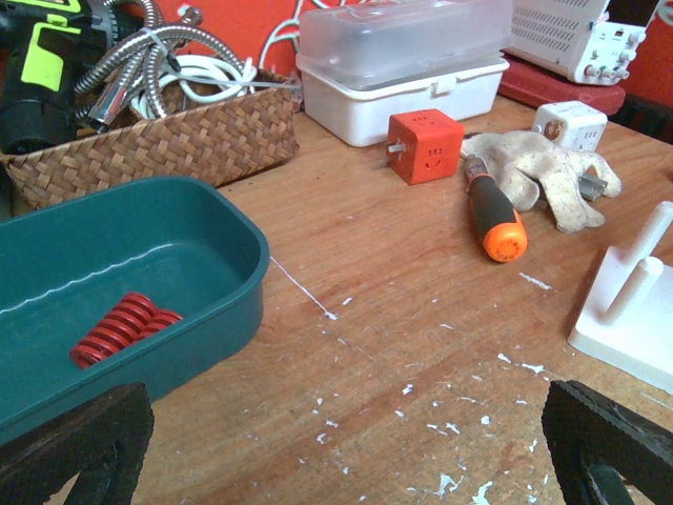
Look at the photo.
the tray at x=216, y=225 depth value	32 cm
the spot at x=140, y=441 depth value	9 cm
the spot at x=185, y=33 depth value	40 cm
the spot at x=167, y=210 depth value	34 cm
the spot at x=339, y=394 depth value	26 cm
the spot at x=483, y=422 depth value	25 cm
